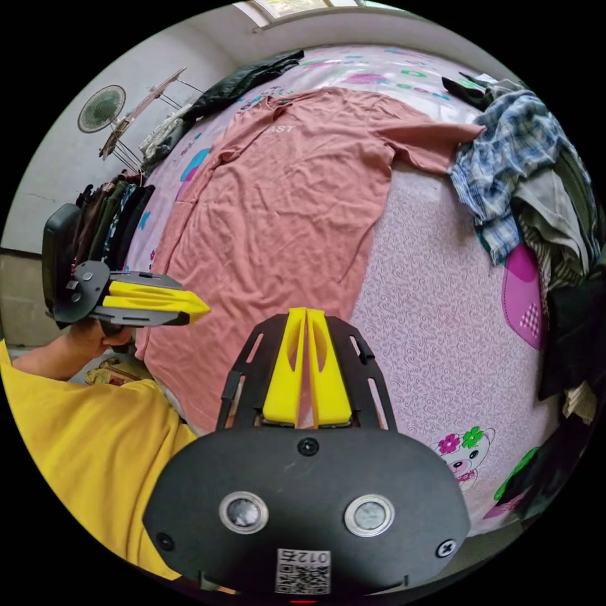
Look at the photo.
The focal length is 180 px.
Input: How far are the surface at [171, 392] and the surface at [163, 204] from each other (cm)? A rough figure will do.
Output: About 45 cm.
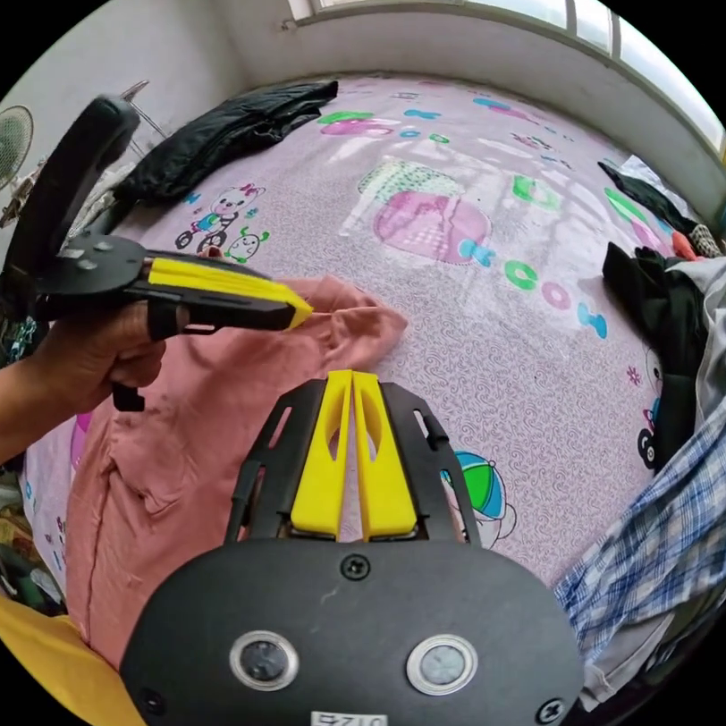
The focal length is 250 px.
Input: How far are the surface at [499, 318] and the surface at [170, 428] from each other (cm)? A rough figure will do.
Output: About 28 cm.
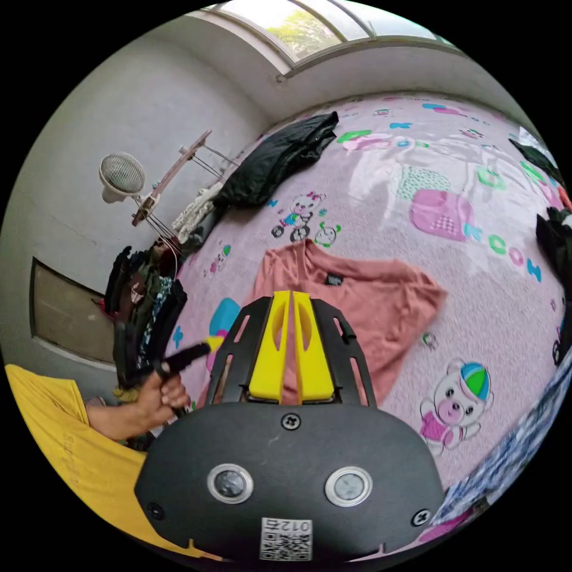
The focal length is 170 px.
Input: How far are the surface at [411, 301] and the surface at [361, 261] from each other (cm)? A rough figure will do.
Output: About 8 cm.
